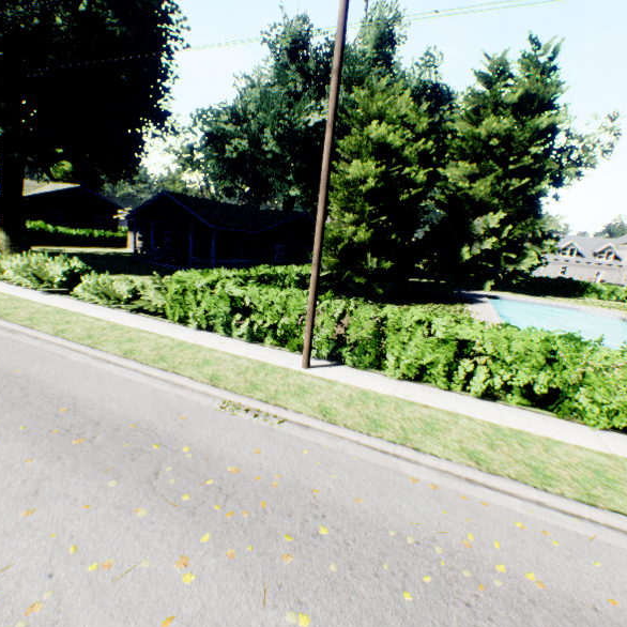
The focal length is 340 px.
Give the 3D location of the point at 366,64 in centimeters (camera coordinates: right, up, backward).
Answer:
(509, 2405, -3276)

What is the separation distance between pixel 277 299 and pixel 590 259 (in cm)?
6624

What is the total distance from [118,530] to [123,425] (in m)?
2.26

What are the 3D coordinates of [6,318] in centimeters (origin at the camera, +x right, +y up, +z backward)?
(-923, -14, -1024)

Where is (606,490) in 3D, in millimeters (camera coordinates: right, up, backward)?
(4429, -2682, -5262)

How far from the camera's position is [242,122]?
37.3m

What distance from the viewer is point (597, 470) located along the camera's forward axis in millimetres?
5771

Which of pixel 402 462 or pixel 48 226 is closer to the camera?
pixel 402 462

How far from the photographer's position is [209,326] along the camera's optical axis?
1203 cm

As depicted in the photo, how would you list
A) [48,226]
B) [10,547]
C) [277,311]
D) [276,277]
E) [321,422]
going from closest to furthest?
[10,547] → [321,422] → [277,311] → [276,277] → [48,226]

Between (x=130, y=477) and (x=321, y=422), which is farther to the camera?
(x=321, y=422)

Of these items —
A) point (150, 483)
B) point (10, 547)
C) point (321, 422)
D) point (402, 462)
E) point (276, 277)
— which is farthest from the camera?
point (276, 277)

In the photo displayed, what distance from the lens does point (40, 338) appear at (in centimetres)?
921

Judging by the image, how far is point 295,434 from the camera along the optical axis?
6.04 meters

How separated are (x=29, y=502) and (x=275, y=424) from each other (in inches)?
137

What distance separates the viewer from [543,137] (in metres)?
34.4

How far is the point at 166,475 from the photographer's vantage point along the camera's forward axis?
4.70 meters

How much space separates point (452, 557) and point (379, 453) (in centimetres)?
195

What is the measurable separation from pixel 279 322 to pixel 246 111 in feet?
120

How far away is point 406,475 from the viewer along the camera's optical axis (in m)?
5.28

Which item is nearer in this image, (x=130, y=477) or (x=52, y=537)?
(x=52, y=537)

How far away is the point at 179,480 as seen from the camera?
15.2 ft

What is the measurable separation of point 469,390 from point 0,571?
28.9 feet
